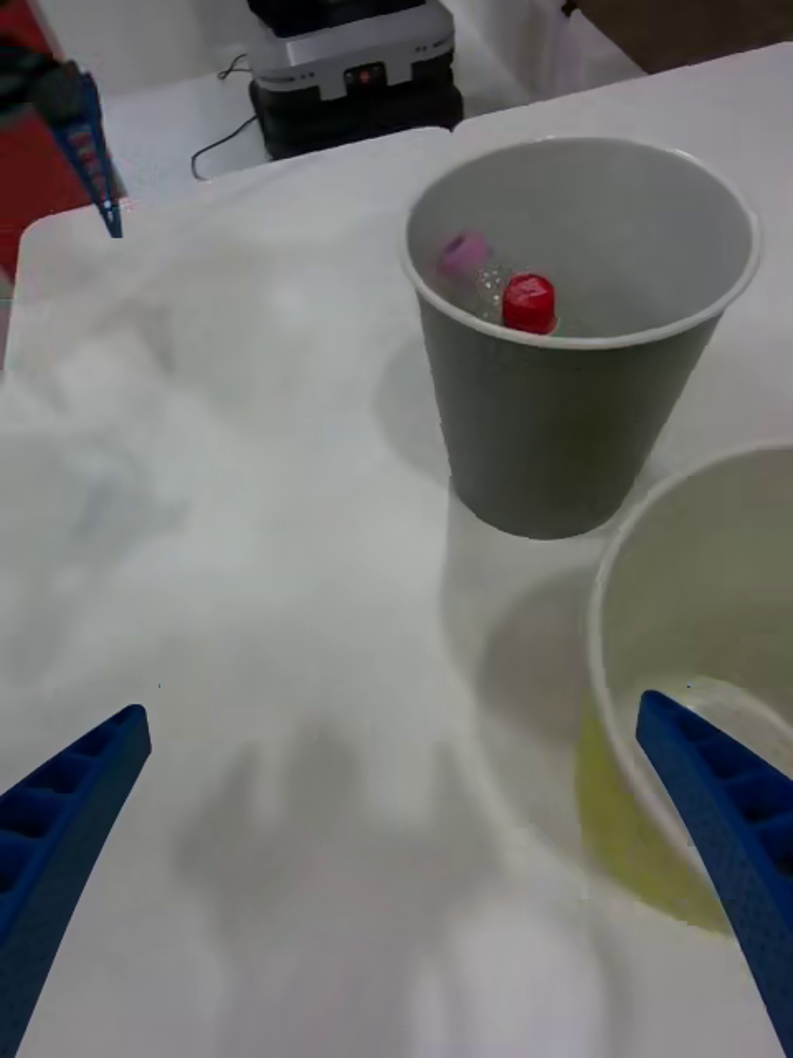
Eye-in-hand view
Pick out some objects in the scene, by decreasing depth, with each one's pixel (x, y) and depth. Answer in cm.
gray black machine: [327, 73]; 204.9 cm
gray bucket: [645, 248]; 45.4 cm
plastic bottle: [476, 280]; 45.1 cm

